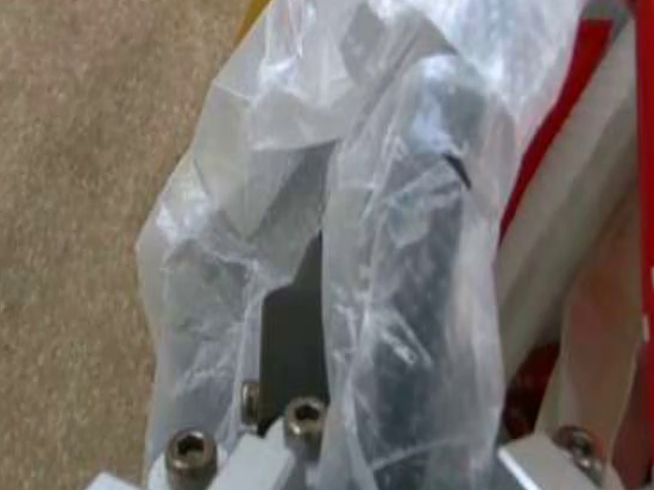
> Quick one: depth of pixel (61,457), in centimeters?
It's roughly 32.4 centimeters from the lens.
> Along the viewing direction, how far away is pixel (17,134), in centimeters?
37.2 centimeters, roughly.
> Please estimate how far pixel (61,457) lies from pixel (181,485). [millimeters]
Estimated: 275 millimeters.
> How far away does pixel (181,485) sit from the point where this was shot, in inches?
3.6 inches from the camera.
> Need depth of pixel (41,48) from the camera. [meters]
Close to 0.401 meters.
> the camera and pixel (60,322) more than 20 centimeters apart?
yes
